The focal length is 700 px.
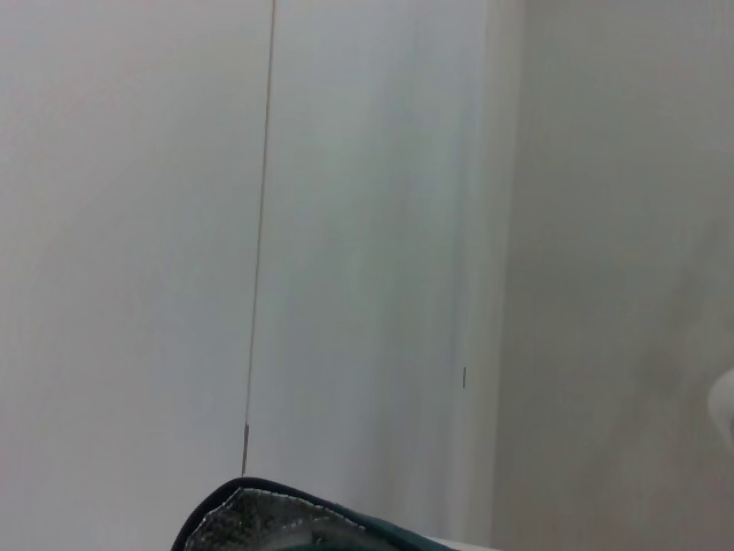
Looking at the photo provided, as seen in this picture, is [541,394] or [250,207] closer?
[250,207]

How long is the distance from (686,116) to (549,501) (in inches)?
32.82

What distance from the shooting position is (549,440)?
1490 millimetres

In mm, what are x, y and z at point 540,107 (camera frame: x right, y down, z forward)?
(395, -374, 1531)

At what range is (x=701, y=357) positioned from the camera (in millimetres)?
1368

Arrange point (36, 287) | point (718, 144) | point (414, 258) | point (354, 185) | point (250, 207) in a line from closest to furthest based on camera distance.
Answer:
1. point (36, 287)
2. point (250, 207)
3. point (354, 185)
4. point (414, 258)
5. point (718, 144)

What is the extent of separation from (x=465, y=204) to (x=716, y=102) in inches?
23.44

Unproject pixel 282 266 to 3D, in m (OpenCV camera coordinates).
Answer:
(-0.070, -0.011, 0.639)

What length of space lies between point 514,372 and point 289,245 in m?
1.00

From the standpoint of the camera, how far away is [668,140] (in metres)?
1.41

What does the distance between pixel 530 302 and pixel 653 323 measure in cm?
24.6

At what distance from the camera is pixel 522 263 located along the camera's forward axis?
153.4cm

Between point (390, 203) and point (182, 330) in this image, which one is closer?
point (182, 330)

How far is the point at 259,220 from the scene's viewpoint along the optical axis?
599 mm

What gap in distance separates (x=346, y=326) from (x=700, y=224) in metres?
0.92

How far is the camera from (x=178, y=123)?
0.49 m

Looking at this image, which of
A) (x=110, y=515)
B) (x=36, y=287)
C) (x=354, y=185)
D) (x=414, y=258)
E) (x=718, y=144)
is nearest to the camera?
(x=36, y=287)

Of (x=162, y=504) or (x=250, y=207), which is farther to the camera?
(x=250, y=207)

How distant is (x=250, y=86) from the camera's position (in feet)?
1.89

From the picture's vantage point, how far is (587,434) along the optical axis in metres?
1.46

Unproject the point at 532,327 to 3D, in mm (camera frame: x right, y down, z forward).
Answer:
(375, 106, 1518)

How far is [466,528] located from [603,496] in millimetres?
313

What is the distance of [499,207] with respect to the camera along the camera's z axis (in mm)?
1421
